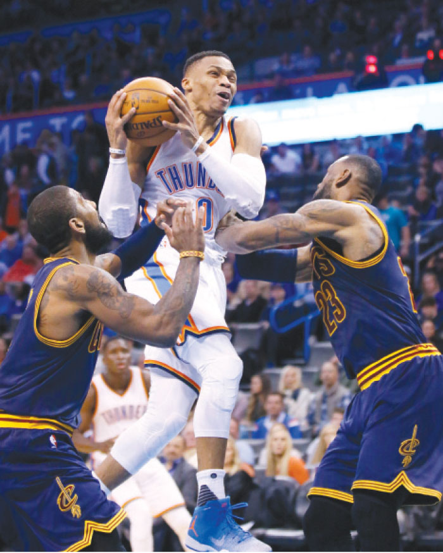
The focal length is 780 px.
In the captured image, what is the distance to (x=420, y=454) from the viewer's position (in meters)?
3.90

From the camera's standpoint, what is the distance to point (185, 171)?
14.7 feet

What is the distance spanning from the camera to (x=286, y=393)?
9.27 meters

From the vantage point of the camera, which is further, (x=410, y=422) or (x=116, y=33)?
(x=116, y=33)

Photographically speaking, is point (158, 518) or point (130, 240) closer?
point (130, 240)

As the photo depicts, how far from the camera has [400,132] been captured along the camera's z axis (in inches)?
563

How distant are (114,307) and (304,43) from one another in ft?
47.7

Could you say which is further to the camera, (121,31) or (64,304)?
(121,31)

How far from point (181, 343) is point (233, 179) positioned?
36.7 inches

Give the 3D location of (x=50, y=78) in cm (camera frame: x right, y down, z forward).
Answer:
(-407, -474, 1873)

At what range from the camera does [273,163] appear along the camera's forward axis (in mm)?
14820

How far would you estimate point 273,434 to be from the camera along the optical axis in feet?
26.9

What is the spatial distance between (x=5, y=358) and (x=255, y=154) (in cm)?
183

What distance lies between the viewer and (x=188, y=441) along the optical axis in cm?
851

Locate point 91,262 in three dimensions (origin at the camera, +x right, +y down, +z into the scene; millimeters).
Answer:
(-652, -71, 3932)

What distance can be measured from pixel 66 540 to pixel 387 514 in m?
1.52

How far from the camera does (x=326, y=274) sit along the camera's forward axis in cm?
428

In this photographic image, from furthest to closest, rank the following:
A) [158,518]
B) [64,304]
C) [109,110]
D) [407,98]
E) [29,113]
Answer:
[29,113], [407,98], [158,518], [109,110], [64,304]

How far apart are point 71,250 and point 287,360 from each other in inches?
269

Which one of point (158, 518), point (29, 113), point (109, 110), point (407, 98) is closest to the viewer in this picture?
point (109, 110)

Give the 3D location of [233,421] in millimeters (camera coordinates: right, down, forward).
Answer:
(126, 1557, 8414)

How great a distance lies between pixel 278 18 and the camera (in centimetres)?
1797

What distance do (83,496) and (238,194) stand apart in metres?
1.78
